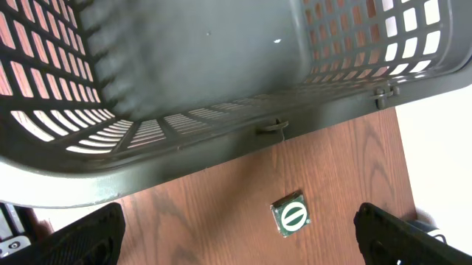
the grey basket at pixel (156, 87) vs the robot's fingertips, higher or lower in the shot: higher
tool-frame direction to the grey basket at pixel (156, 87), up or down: down
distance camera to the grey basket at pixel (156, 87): 0.369 meters
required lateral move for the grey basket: left
